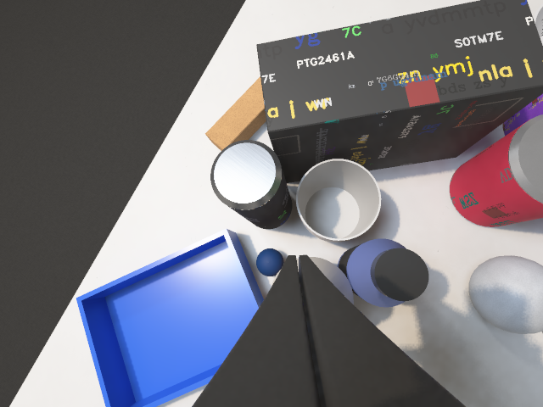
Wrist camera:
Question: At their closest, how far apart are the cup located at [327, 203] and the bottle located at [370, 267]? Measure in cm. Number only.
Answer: 0.7

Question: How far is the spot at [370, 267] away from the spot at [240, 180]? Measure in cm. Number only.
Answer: 10.6

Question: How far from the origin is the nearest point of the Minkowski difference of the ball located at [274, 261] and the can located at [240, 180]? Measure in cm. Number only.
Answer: 2.1

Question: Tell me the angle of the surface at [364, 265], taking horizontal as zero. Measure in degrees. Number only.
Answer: 70

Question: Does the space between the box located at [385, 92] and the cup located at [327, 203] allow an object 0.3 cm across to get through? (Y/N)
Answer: Y

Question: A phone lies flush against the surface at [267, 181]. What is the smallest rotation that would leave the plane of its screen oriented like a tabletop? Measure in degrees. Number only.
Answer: 0

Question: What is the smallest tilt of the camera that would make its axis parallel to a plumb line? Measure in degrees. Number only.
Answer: 13

